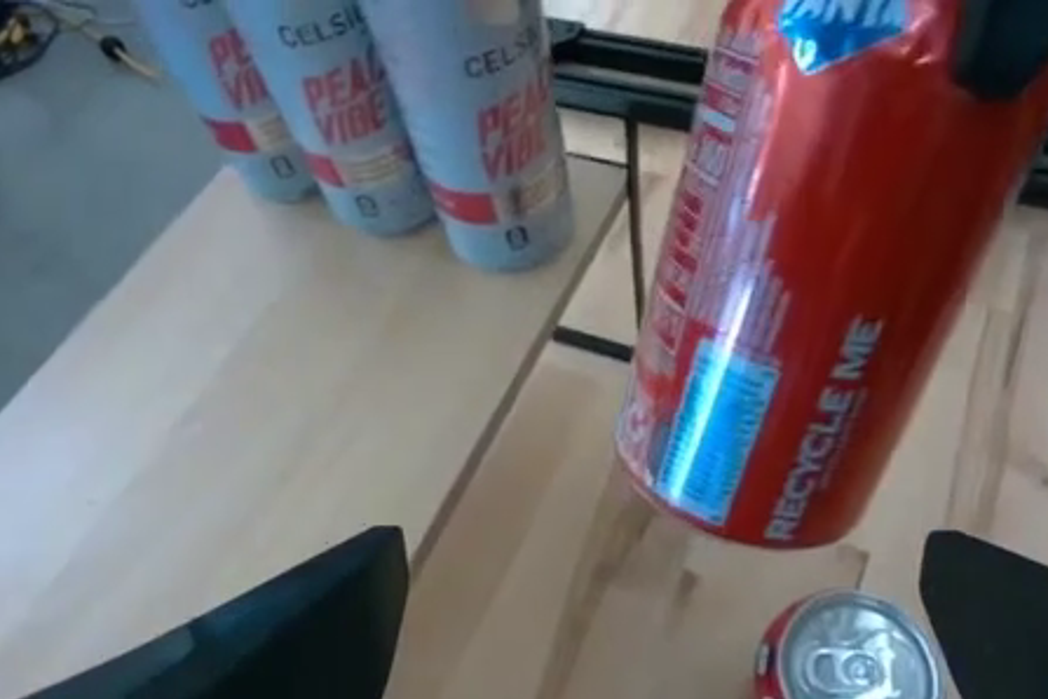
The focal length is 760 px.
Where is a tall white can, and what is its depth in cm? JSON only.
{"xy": [463, 48], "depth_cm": 23.3}
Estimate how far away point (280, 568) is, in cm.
26.4
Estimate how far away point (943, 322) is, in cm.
15.2
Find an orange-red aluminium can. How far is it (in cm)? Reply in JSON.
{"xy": [854, 165], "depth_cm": 12.9}
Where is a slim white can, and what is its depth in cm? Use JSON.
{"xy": [193, 57], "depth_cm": 28.9}
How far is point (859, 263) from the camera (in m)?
0.14
